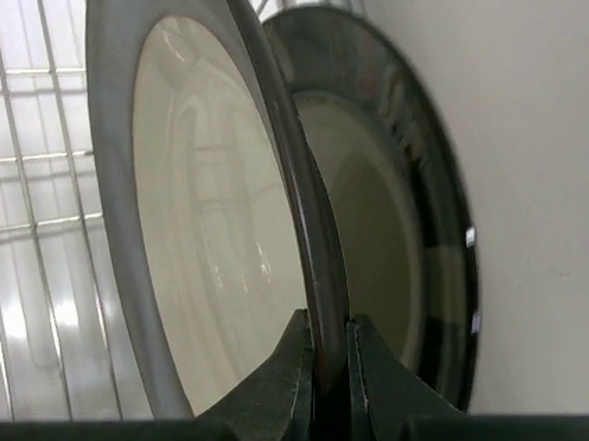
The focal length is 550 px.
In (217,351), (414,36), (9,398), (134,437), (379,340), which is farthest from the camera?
(414,36)

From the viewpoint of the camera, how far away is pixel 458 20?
405 mm

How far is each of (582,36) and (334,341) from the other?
29.5 centimetres

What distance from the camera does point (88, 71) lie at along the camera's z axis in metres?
0.26

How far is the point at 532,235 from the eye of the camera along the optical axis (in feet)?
1.23

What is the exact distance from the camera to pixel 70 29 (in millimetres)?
368

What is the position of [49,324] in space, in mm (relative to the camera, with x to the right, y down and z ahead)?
(-143, 62, 331)

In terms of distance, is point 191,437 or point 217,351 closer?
point 191,437

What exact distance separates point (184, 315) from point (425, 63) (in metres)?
0.30

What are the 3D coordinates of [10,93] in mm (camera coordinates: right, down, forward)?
(-171, -76, 348)

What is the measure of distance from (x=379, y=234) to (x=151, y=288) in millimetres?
132

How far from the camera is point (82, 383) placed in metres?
0.33

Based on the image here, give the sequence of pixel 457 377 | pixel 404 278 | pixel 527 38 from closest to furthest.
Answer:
pixel 457 377 → pixel 404 278 → pixel 527 38

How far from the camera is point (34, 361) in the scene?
0.33 meters

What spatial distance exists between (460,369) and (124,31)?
176 mm

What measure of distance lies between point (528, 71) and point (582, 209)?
0.322 feet

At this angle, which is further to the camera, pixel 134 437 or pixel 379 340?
pixel 379 340

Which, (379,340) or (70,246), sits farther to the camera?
(70,246)

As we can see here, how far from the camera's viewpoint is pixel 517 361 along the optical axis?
408 mm

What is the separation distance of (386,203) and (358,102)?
0.127ft

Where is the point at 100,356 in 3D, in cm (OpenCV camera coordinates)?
(-11.6, 8.3, 33.7)

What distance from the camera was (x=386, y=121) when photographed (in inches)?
7.34

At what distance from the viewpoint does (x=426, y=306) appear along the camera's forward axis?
17.7cm
